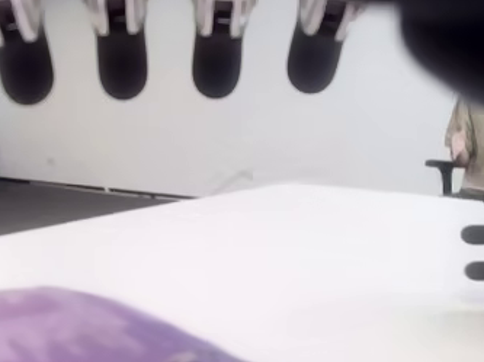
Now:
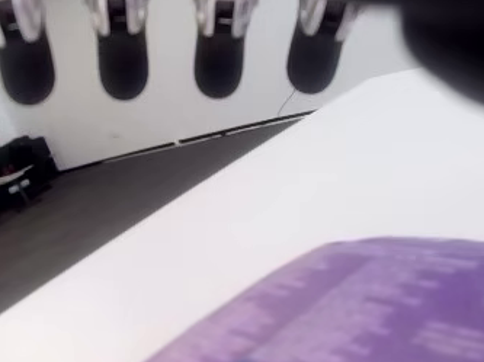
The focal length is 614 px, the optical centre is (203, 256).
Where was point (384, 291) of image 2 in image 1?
[32, 341]
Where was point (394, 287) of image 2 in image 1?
[44, 341]
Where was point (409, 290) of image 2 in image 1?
[53, 348]
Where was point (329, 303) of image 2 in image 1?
out of view
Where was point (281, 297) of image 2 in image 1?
out of view
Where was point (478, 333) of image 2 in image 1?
out of view
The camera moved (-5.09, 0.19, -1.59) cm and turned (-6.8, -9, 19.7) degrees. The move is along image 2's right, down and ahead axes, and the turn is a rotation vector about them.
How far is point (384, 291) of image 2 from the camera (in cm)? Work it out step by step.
Same point in image 1: (32, 341)
Lens distortion: too large to triangulate
Depth by eye ≈ 13.4 cm
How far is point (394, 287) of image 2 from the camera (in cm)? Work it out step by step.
Same point in image 1: (44, 341)
Lens distortion: too large to triangulate
Depth by eye ≈ 13.4 cm
